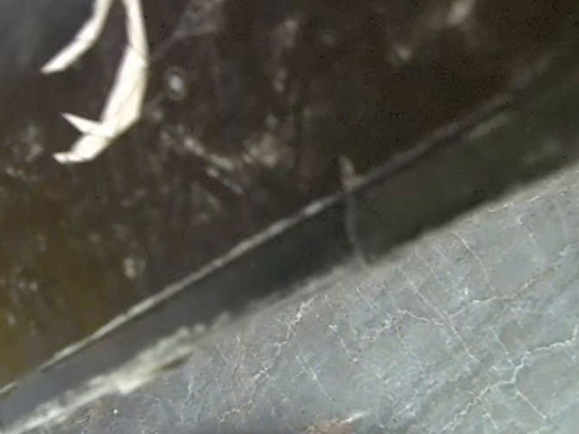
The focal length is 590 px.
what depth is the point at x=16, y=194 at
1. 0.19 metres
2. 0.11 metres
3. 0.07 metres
2
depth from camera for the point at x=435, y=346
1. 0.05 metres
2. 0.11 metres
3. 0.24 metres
3
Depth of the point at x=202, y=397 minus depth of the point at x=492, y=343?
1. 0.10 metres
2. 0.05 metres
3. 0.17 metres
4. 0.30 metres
1
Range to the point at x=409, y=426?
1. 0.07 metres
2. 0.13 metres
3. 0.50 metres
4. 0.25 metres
4
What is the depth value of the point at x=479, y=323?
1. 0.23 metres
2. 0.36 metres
1
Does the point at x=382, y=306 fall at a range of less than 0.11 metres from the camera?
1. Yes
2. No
2
